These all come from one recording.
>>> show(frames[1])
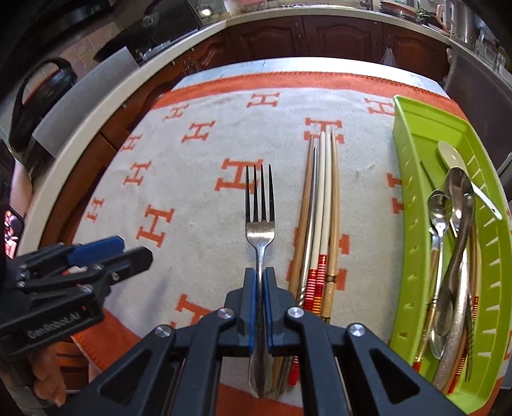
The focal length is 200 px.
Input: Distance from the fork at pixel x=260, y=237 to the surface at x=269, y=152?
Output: 11.2 centimetres.
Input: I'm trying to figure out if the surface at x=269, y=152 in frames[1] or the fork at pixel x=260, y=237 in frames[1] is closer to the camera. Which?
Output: The fork at pixel x=260, y=237 in frames[1].
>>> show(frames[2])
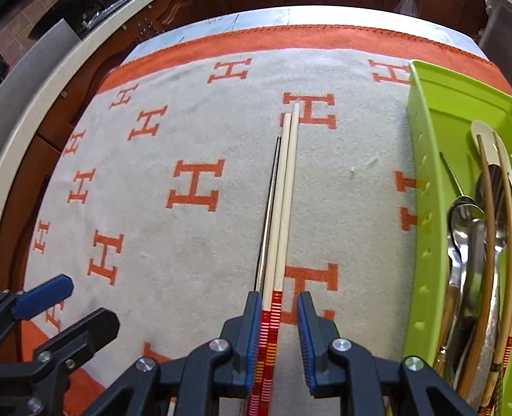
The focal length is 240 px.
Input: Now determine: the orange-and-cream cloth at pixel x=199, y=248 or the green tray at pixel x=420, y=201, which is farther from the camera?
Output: The orange-and-cream cloth.
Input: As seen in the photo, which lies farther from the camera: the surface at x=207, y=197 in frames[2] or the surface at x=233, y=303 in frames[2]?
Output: The surface at x=207, y=197 in frames[2].
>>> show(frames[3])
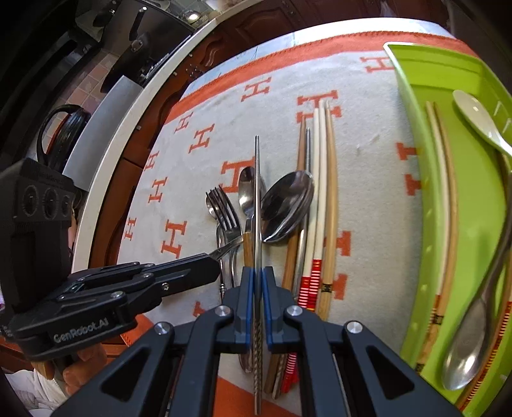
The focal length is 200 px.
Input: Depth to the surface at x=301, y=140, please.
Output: 16.1 centimetres.
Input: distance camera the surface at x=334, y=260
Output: 11.8 centimetres.
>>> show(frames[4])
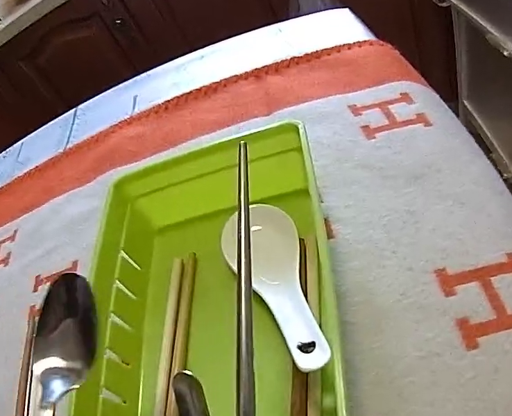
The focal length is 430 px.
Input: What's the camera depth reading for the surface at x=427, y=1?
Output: 93.1 centimetres.
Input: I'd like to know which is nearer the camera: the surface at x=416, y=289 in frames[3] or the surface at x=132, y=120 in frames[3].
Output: The surface at x=416, y=289 in frames[3].
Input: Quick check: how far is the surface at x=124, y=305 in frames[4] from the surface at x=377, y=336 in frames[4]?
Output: 13.1 centimetres.
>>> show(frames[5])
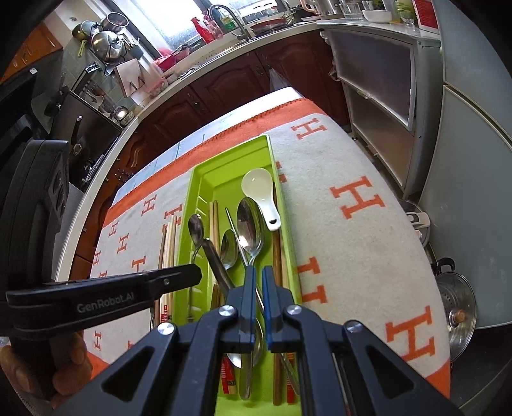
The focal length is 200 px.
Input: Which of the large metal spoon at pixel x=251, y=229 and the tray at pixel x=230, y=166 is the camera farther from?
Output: The tray.
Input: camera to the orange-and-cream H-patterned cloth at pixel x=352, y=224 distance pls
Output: 17.6 centimetres.
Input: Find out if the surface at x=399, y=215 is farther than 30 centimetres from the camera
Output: No.
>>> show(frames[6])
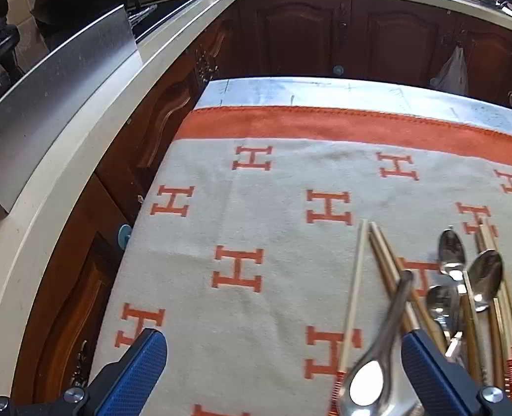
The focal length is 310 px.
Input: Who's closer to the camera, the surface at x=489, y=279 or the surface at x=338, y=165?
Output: The surface at x=489, y=279.
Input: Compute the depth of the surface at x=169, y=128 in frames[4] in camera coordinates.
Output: 36.1 centimetres.
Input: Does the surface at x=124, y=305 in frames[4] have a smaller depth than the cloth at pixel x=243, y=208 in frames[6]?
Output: Yes.
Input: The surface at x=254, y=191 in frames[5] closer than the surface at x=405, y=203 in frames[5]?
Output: Yes.
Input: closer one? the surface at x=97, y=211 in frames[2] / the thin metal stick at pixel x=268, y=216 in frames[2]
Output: The thin metal stick at pixel x=268, y=216 in frames[2].
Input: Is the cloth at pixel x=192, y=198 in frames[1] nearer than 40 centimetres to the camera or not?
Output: Yes.
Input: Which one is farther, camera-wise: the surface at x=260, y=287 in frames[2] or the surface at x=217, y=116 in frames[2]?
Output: The surface at x=217, y=116 in frames[2].
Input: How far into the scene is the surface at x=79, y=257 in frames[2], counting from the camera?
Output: 20.0 centimetres.
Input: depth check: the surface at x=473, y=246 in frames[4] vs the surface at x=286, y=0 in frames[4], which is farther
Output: The surface at x=286, y=0 in frames[4].
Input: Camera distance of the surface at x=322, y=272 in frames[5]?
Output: 16.7 centimetres.
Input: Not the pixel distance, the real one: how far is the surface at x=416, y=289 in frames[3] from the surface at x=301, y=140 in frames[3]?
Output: 14.8 centimetres.
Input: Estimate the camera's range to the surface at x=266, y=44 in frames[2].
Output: 25.5 centimetres.
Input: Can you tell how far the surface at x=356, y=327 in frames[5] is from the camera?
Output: 6.4 centimetres.
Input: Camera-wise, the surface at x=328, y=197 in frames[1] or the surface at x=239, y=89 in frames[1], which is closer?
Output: The surface at x=328, y=197 in frames[1].
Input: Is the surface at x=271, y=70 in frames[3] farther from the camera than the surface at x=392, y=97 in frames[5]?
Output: No.
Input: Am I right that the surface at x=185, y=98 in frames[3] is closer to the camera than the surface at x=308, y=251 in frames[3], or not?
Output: No.
